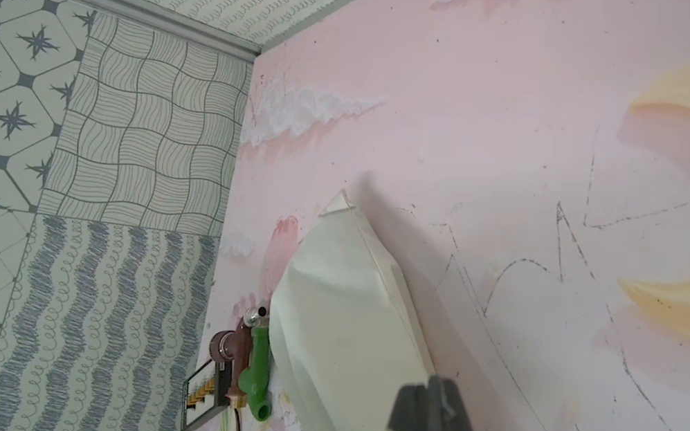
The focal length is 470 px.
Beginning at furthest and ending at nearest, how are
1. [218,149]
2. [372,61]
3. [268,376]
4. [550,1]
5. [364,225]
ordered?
[218,149]
[268,376]
[372,61]
[364,225]
[550,1]

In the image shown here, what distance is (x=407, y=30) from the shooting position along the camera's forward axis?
1.635 feet

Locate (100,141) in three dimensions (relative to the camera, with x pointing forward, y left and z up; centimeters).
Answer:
(82.0, 38.8, 11.9)

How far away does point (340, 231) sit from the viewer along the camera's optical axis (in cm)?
48.5

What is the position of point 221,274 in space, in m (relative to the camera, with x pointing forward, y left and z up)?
(0.837, 0.197, -0.083)

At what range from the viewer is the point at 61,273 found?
2.637 ft

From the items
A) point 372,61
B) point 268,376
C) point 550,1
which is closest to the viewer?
point 550,1

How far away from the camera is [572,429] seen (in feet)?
0.966

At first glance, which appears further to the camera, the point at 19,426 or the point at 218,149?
the point at 218,149

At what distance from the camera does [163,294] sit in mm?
883

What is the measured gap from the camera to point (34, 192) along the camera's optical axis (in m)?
0.780

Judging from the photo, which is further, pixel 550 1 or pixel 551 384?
pixel 550 1

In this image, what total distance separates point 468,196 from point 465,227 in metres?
0.024

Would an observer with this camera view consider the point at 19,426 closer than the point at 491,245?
No

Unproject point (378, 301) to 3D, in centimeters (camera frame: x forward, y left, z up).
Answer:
(42.6, -3.3, -6.9)

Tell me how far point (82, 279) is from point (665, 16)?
0.848 meters

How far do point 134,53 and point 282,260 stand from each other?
1.500 feet

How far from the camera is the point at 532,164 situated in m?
0.339

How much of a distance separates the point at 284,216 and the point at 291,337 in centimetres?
23.1

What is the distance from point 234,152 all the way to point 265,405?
1.560 ft

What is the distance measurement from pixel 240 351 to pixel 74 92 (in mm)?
471

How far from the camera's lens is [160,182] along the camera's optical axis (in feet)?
2.861

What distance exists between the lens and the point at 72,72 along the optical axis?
79.6cm
